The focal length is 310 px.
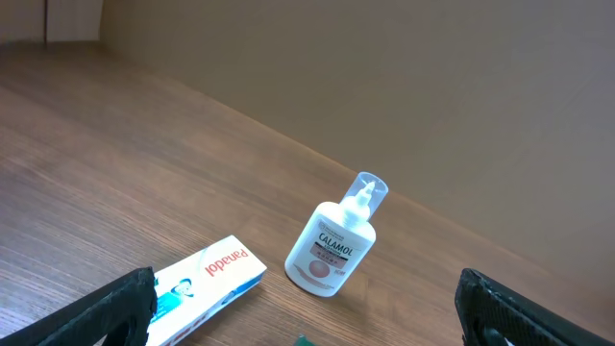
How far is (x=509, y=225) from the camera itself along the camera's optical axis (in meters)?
0.61

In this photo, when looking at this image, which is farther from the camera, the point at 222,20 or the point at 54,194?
the point at 222,20

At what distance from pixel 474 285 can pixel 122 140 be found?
1.406ft

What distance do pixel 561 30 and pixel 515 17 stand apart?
0.07 m

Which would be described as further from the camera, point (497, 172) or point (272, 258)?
point (497, 172)

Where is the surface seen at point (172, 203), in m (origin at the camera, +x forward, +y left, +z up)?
(0.345, 0.151, -0.033)

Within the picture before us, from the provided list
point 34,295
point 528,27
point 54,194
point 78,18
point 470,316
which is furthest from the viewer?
point 78,18

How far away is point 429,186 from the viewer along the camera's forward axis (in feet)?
2.02

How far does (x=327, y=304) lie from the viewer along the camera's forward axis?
320 millimetres

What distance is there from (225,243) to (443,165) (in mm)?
455

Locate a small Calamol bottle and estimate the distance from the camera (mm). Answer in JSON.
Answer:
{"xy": [336, 244], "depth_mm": 287}

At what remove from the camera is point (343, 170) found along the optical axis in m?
0.61

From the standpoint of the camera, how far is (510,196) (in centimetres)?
58.8

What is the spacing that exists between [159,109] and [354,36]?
345mm

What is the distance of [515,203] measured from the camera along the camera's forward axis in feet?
1.94

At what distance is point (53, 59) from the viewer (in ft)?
1.63

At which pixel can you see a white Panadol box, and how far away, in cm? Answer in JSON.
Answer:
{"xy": [207, 284], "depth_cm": 24.5}

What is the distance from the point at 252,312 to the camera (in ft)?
0.91

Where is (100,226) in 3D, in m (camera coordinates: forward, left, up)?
(0.282, 0.190, -0.048)
